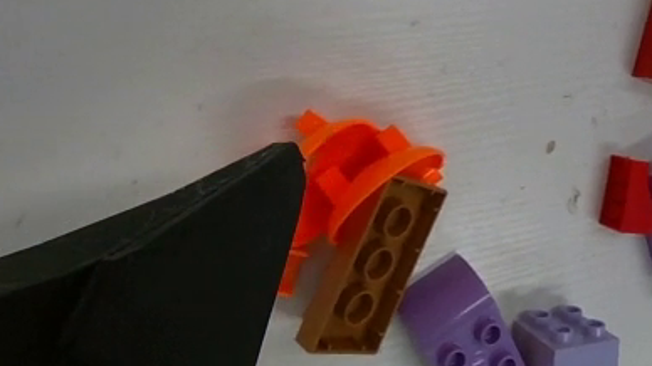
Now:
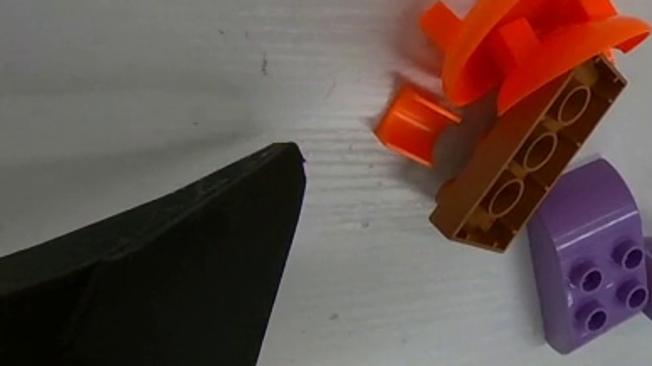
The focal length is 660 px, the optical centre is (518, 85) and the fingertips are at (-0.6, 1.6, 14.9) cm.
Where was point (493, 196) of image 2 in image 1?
[345, 309]
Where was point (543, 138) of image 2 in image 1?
[379, 253]
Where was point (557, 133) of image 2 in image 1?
[396, 246]
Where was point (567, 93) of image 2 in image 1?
[385, 214]
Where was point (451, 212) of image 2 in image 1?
[310, 330]
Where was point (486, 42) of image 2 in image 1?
[311, 191]
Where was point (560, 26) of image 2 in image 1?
[369, 164]
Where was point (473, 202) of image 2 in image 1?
[323, 318]
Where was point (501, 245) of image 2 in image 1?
[372, 348]
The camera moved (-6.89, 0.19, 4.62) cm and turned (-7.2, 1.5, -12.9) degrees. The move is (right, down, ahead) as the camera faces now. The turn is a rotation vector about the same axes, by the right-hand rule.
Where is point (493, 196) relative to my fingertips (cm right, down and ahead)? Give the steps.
Match in image 1: (345, 309)
Lens distortion: small
Corrected for the turn = (345, 309) rotated by (7.2, -1.5, 12.9) degrees = (296, 177)
Disparity in x = 296 − 493 = -197 px
Pixels from centre = 296 − 518 = -222 px
Depth = (focal length × move right − pixels from centre × move ahead) / disparity = (660 × (-6.89) − (-222) × 4.62) / (-197) = (-4547.4 − (-1025.64)) / (-197) = -3521.76 / (-197) = 17.9 cm
Right of the camera = (x − centre x) × depth / focal length = (493 − 518) × 17.9 / 660 = -0.7 cm
Down from the camera = (y − centre y) × depth / focal length = (196 − 85) × 17.9 / 660 = 3.0 cm
Offset = (right, down, depth) − fingertips = (-0.7, 3.0, 17.9) − (-0.6, 1.6, 14.9) = (-0.1, 1.4, 3.0) cm
Between the fingers? no
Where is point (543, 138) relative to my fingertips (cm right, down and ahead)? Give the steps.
Match in image 1: (379, 253)
Lens distortion: small
Corrected for the turn = (379, 253) rotated by (7.2, -1.5, 12.9) degrees = (340, 132)
Disparity in x = 340 − 543 = -203 px
Pixels from centre = 340 − 518 = -178 px
Depth = (focal length × move right − pixels from centre × move ahead) / disparity = (660 × (-6.89) − (-178) × 4.62) / (-203) = (-4547.4 − (-822.36)) / (-203) = -3725.04 / (-203) = 18.3 cm
Right of the camera = (x − centre x) × depth / focal length = (543 − 518) × 18.3 / 660 = 0.7 cm
Down from the camera = (y − centre y) × depth / focal length = (138 − 85) × 18.3 / 660 = 1.5 cm
Offset = (right, down, depth) − fingertips = (0.7, 1.5, 18.3) − (-0.6, 1.6, 14.9) = (1.3, -0.1, 3.4) cm
Between the fingers? no
